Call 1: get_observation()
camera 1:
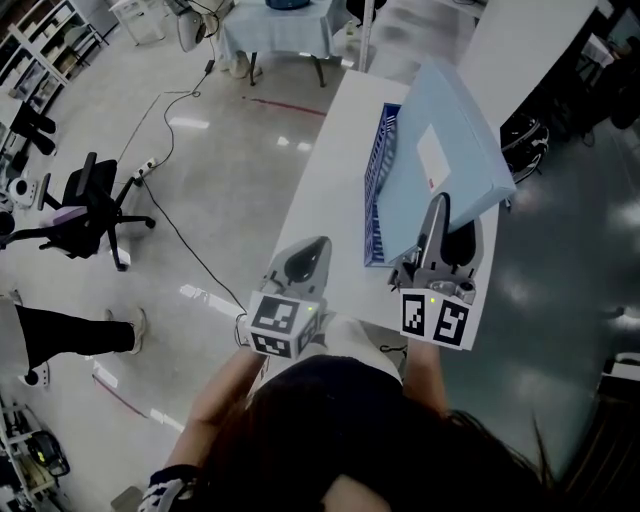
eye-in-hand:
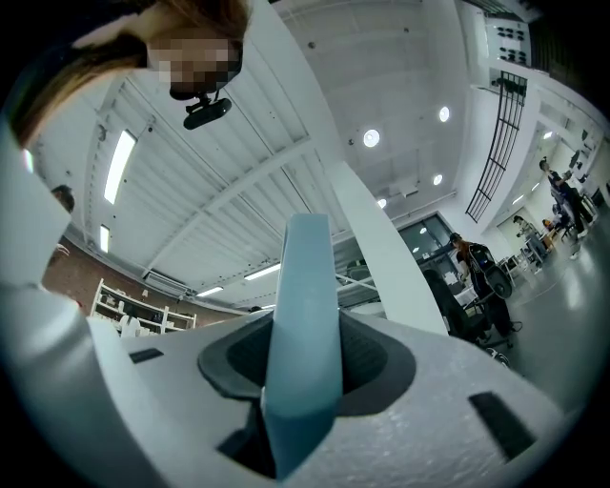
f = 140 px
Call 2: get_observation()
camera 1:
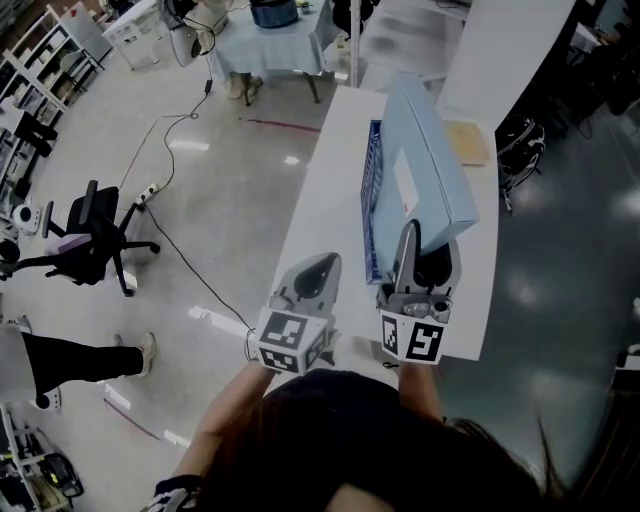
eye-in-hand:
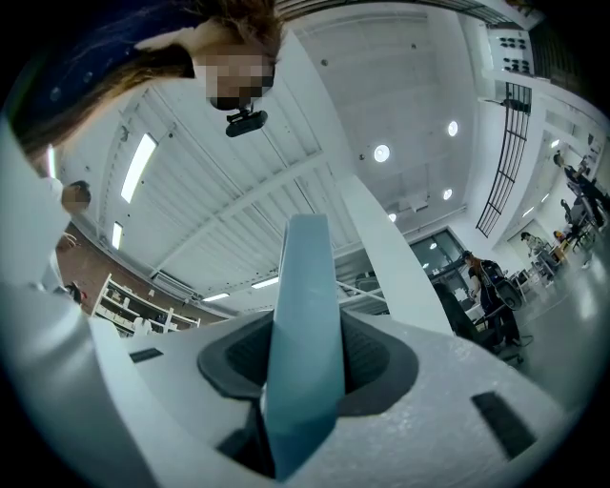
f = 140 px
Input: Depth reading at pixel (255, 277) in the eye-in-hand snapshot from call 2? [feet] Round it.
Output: roughly 12 ft
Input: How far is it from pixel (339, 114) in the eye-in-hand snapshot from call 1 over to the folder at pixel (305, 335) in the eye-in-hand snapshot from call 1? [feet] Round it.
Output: roughly 17 ft
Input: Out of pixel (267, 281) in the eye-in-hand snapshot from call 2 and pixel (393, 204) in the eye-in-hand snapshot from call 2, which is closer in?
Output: pixel (267, 281) in the eye-in-hand snapshot from call 2
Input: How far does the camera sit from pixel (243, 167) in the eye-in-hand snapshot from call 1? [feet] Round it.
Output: roughly 5 ft
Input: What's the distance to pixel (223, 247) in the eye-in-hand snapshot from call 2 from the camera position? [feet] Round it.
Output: roughly 9 ft
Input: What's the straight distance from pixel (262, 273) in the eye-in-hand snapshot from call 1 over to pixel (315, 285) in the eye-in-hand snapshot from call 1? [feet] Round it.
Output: roughly 10 ft
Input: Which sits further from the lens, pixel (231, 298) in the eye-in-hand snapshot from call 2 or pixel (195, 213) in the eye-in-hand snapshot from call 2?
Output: pixel (231, 298) in the eye-in-hand snapshot from call 2
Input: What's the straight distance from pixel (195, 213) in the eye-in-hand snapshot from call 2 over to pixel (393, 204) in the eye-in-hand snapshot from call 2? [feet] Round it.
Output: roughly 22 ft
